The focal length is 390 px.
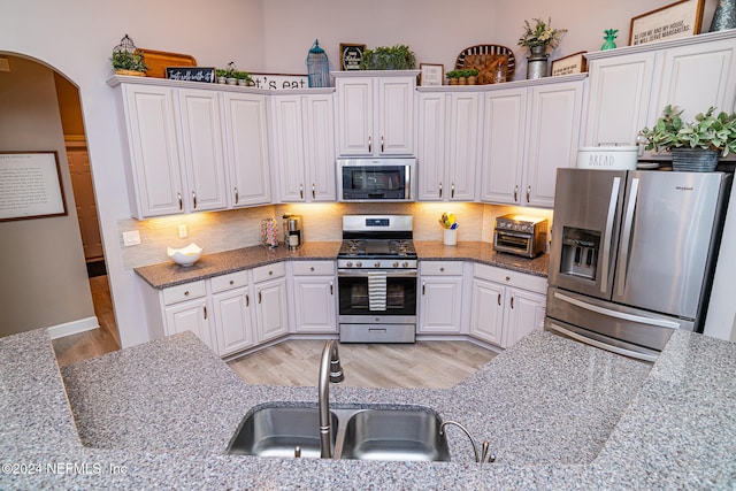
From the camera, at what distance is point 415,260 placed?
3709 millimetres

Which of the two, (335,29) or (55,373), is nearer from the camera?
(55,373)

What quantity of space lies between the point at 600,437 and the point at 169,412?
4.84 feet

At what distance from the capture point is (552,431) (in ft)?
4.25

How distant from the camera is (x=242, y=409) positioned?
1441 millimetres

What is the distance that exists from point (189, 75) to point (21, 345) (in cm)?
258

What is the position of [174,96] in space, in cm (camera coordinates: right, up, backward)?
(-158, 122, -319)

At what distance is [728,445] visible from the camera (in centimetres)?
93

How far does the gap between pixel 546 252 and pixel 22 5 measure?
462 centimetres

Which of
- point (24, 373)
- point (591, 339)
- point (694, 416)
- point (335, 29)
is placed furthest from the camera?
point (335, 29)

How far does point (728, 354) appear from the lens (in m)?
1.45

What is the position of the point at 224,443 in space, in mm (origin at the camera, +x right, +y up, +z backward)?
(-464, -642, -1272)

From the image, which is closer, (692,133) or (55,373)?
(55,373)

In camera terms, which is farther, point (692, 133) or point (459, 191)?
point (459, 191)

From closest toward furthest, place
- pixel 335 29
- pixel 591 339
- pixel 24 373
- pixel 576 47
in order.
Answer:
pixel 24 373
pixel 591 339
pixel 576 47
pixel 335 29

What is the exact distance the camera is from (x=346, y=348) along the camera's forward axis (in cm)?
388

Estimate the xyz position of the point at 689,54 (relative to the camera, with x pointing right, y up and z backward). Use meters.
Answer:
(2.06, 1.23, -2.52)

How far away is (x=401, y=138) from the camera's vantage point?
12.6ft

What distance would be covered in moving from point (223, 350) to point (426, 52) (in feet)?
11.7

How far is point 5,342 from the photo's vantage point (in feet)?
5.04

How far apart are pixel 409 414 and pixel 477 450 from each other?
0.32 metres

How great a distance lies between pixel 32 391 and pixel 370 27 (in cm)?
407

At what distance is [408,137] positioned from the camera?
3.84 metres
